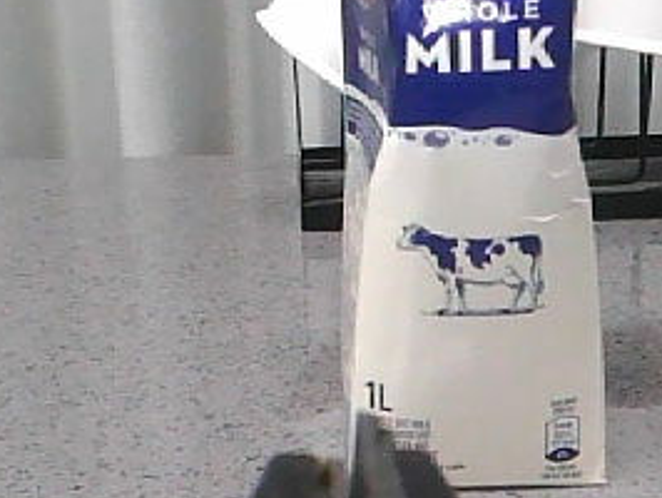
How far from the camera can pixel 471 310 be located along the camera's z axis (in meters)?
0.326

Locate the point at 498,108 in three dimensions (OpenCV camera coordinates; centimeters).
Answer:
(4.2, -3.5, 30.4)

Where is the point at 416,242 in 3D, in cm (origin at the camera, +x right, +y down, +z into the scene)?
(2.2, -0.2, 31.9)

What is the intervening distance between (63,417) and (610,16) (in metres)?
0.315

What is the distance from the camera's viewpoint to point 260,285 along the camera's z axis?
1.766ft

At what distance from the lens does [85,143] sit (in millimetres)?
816

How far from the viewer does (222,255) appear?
1.917ft

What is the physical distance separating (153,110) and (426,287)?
1.629 feet

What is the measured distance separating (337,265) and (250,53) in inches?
10.94

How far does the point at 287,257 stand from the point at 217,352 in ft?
0.386

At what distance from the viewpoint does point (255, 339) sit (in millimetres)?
476

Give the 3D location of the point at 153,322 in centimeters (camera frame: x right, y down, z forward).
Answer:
(-7.3, 3.0, 49.9)

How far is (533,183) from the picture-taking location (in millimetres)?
311

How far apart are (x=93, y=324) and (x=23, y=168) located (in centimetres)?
30.9

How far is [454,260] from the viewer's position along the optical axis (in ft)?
1.049

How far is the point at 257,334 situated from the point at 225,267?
0.091m

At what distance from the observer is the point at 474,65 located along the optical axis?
11.84 inches

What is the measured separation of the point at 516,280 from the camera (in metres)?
0.323
